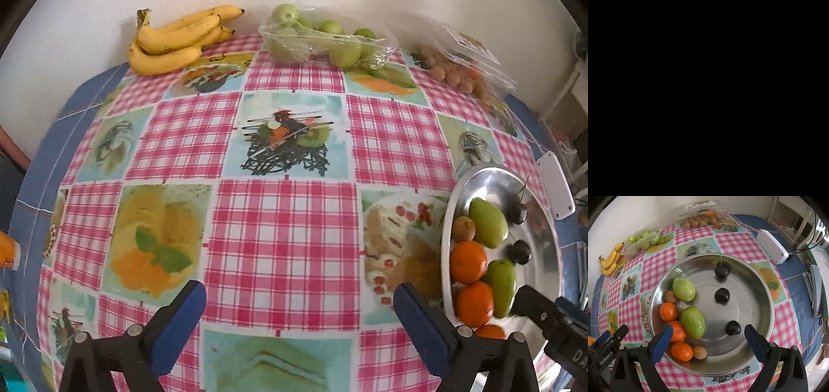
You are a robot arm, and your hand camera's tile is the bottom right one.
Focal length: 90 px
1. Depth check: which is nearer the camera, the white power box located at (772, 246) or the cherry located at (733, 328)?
The cherry
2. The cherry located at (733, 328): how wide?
Approximately 0.026 m
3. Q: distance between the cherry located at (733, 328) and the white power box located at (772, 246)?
Approximately 0.234 m
